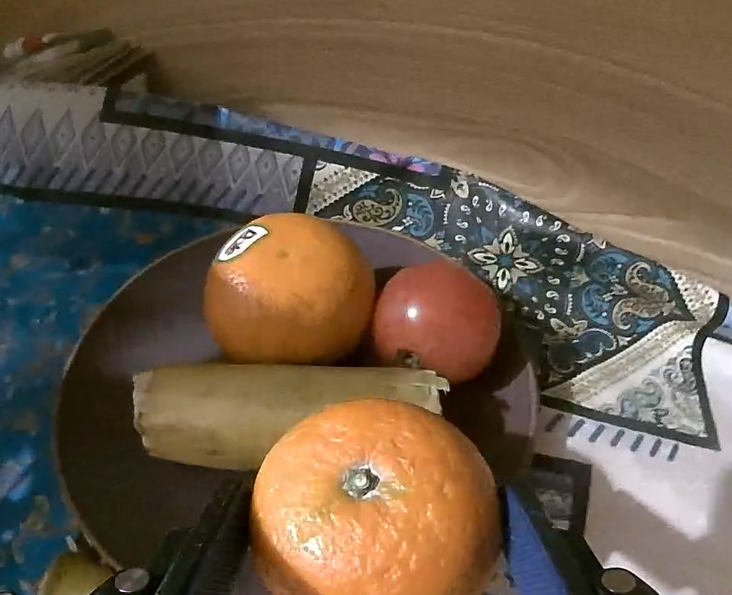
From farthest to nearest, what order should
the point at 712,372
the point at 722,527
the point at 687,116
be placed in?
the point at 712,372
the point at 687,116
the point at 722,527

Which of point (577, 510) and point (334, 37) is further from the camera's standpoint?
point (334, 37)

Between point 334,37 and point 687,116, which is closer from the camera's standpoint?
point 687,116

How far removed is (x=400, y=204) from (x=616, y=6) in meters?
0.160

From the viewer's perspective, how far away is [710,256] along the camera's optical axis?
21.8 cm

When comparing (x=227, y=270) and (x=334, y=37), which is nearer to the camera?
(x=227, y=270)

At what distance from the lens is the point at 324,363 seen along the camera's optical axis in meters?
0.170

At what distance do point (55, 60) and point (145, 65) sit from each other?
6.3 cm

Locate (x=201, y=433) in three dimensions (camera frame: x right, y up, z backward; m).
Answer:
(-0.055, -0.044, -0.147)

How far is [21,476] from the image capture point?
0.158m

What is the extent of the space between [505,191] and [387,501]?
19.3 centimetres

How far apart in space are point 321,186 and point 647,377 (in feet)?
0.658

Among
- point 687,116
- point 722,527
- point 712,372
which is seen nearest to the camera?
point 722,527

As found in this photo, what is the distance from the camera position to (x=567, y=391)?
198 mm

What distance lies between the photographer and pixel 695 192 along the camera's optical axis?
0.202 metres

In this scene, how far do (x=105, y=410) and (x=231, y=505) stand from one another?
0.110 metres

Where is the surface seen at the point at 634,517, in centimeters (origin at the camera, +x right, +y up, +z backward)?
(10.5, -8.1, -14.7)

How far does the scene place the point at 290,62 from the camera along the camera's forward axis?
9.75 inches

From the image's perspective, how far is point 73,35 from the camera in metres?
0.256

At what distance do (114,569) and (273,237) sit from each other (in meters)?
0.128

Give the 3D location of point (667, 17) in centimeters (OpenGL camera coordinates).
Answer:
(13.3, 13.4, -15.5)

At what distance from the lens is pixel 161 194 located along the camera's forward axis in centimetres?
24.5

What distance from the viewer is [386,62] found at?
0.754ft
